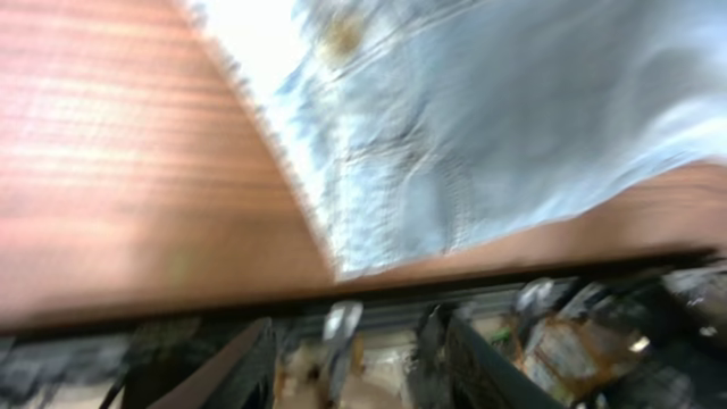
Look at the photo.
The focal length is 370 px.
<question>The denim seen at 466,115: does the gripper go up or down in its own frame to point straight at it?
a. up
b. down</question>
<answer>a.</answer>
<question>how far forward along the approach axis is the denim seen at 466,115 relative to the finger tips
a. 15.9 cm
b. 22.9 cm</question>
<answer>a.</answer>
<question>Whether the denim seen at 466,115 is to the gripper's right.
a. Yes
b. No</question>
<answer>a.</answer>
